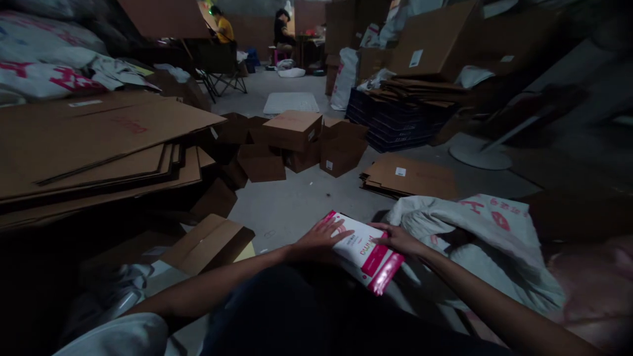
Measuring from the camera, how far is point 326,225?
0.47 meters

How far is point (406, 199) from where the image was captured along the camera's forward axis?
21.91 inches

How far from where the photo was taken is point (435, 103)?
864mm

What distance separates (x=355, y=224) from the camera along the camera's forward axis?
0.49 m

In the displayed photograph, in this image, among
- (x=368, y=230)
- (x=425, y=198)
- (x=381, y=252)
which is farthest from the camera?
(x=425, y=198)

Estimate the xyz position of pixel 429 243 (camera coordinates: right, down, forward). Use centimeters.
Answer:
(37.3, 27.8, 48.7)

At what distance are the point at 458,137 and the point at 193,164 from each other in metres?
1.96

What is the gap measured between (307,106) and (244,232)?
117.0cm

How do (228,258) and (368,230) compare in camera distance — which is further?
(228,258)

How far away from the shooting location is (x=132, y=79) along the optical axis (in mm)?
741

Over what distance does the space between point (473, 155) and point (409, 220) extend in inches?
47.00

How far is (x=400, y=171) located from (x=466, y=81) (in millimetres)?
1247

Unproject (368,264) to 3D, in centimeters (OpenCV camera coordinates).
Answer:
(14.6, 29.6, 39.4)

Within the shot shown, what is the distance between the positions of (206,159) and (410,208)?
2.581ft

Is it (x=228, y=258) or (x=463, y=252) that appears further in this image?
(x=228, y=258)

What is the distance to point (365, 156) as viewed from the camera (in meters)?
1.14

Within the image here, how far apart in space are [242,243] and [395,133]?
1.26 metres

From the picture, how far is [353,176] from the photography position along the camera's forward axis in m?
1.01

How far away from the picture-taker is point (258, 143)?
882mm

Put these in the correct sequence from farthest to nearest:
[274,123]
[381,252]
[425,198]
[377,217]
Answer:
1. [377,217]
2. [274,123]
3. [425,198]
4. [381,252]

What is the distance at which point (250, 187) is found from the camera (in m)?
0.95

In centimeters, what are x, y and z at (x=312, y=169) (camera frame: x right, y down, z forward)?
(0.6, -7.2, 106.8)

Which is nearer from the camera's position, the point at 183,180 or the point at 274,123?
the point at 183,180
